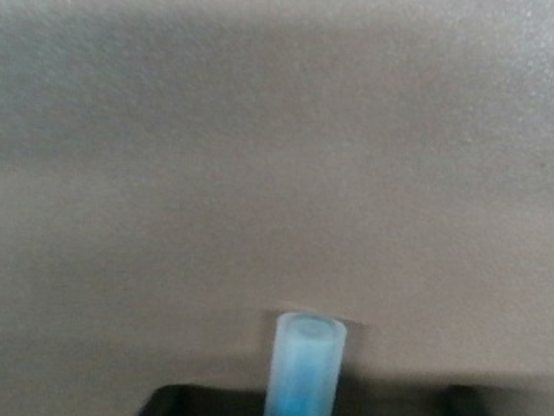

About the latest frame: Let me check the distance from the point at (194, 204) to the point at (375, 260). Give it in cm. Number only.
4.2
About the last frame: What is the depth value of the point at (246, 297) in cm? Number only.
14.7
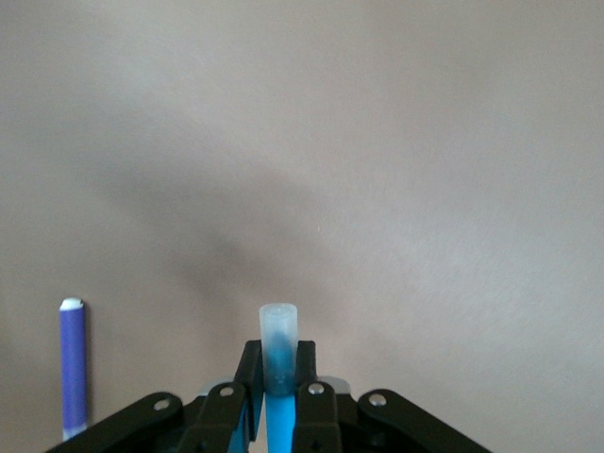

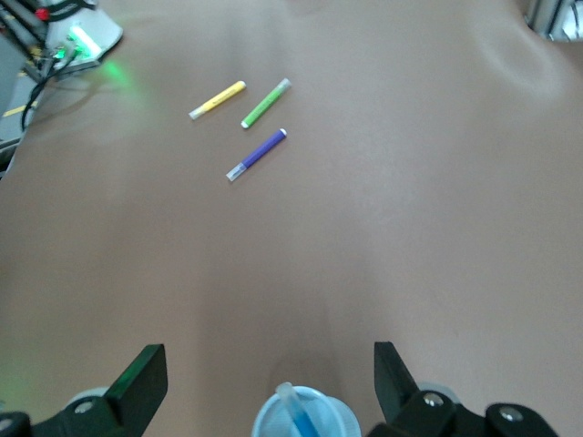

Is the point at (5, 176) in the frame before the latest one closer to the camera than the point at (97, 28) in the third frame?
Yes.
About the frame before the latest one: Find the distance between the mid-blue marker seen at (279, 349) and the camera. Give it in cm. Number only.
14.9
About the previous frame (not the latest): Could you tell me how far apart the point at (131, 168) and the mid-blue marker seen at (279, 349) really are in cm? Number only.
20.3
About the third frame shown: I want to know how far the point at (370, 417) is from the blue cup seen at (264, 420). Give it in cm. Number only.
12.7
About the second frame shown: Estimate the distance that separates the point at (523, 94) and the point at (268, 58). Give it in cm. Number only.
18.7
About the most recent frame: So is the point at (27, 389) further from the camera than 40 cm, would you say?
Yes.
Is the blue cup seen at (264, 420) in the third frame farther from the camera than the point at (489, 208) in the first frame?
Yes.
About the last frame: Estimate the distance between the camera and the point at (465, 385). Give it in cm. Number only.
37.7
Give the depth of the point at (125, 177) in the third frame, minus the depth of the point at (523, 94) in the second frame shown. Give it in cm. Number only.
45.4
